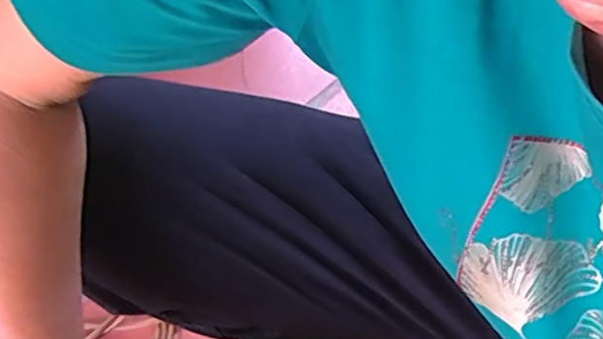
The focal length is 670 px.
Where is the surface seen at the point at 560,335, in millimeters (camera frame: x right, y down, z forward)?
(116, 74, 291)

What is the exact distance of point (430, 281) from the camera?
0.42 meters

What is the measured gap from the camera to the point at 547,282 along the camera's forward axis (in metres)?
0.28

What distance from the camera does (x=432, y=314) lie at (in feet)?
1.39

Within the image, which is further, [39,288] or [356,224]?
[356,224]

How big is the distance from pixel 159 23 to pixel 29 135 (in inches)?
3.45

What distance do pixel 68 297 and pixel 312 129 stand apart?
0.18 m

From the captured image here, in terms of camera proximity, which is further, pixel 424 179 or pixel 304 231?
pixel 304 231

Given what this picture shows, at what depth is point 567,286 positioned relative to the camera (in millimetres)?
283

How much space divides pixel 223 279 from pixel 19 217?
0.419 feet

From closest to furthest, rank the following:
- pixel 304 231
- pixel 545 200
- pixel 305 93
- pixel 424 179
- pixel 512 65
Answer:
pixel 512 65, pixel 545 200, pixel 424 179, pixel 304 231, pixel 305 93

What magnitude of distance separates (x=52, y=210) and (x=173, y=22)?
4.44 inches

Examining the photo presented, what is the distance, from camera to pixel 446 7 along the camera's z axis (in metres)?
0.23

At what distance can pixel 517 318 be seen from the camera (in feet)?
0.95

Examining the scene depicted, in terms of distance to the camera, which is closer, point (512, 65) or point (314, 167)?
point (512, 65)

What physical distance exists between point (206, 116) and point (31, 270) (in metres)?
0.13

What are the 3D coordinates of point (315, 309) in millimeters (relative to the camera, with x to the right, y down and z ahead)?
(10, 89, 426)

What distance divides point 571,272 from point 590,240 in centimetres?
1.6

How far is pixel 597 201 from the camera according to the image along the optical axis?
0.27m

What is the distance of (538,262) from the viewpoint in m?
0.27

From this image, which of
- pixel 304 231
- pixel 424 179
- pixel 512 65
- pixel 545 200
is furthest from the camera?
pixel 304 231

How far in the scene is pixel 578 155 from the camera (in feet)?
0.86

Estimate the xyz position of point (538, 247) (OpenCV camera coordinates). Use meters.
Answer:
(0.098, 0.032, 0.268)
